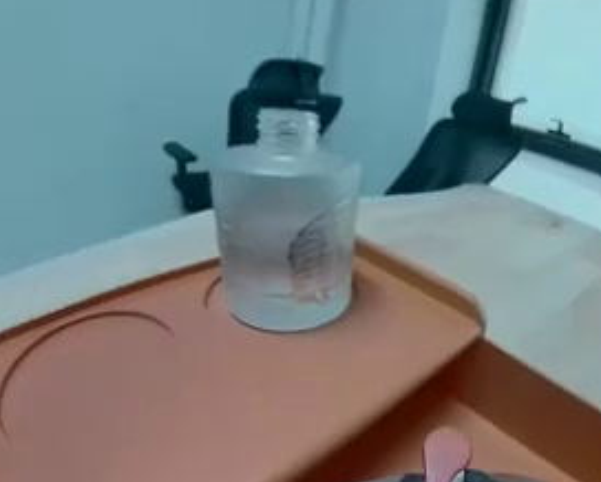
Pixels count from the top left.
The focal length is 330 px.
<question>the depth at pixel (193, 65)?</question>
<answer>approximately 71.7 inches</answer>
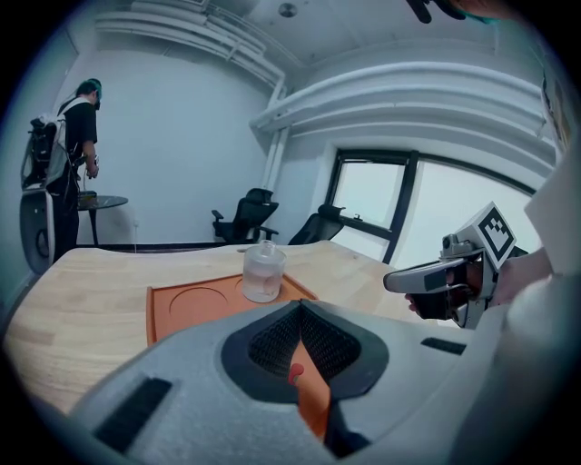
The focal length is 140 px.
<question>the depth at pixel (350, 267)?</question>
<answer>approximately 24.3 inches</answer>
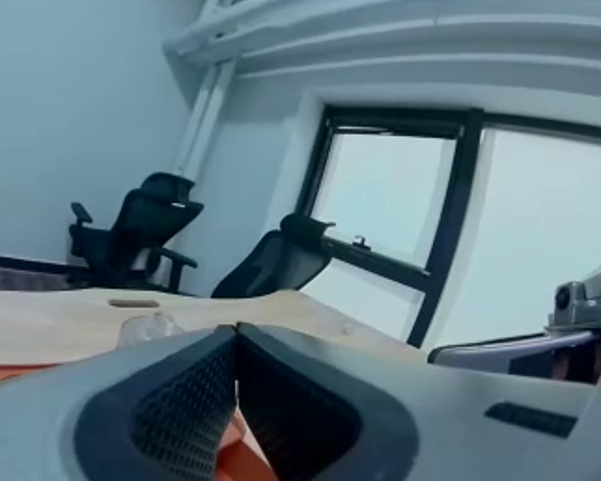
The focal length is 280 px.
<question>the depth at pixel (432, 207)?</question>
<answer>approximately 59.0 inches</answer>
